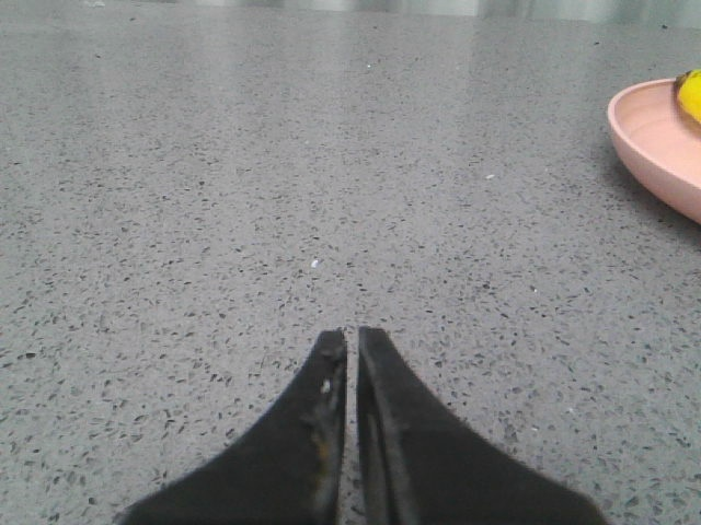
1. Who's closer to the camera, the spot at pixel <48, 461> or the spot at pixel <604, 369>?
The spot at pixel <48, 461>
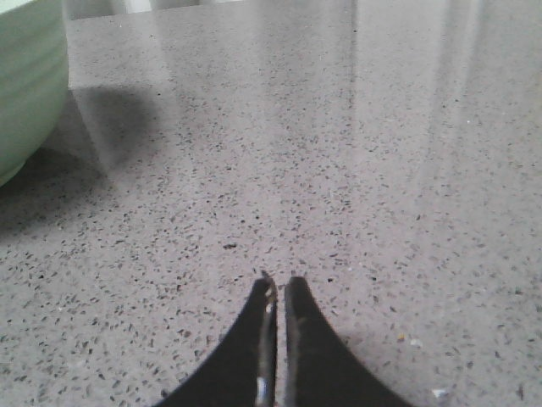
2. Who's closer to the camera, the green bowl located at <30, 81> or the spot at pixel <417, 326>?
The spot at pixel <417, 326>
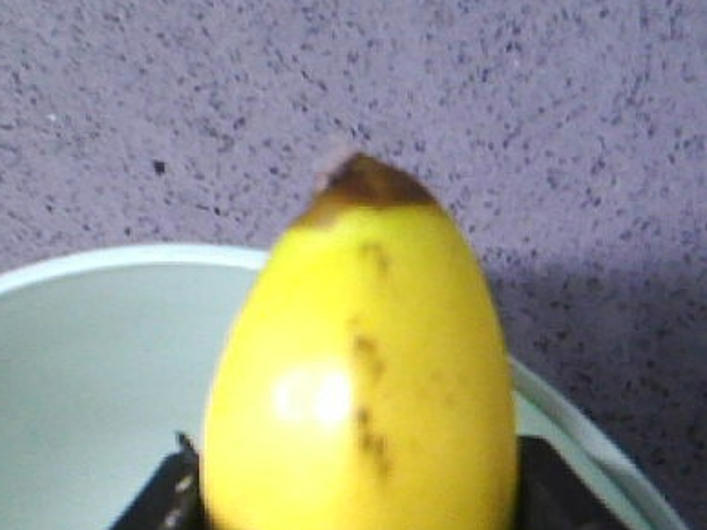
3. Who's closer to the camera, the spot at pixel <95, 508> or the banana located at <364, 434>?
The banana located at <364, 434>
